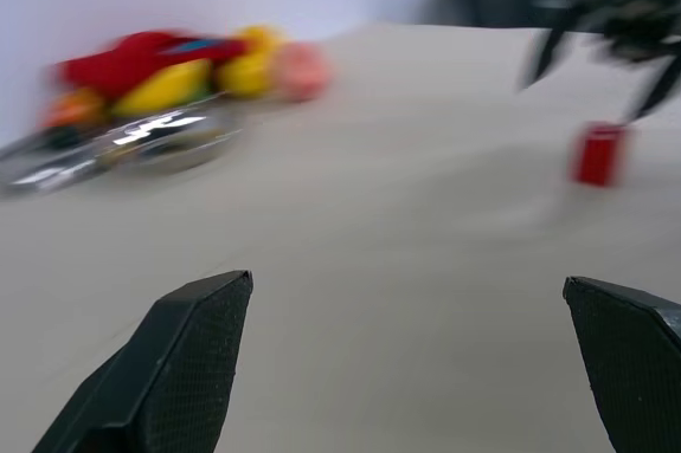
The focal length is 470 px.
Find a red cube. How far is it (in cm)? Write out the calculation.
Pixel: (599, 155)
Edge pixels: (591, 184), (606, 125)
Size in pixels = √((606 − 591)² + (184 − 125)²) = 61 px
Physical size ≈ 4.5 cm
Depth = focal length × physical size ÷ size in pixels = 470 × 4.5 ÷ 61 = 34.7 cm
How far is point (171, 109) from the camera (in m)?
0.527
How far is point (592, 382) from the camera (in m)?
0.091
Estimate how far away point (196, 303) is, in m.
0.074
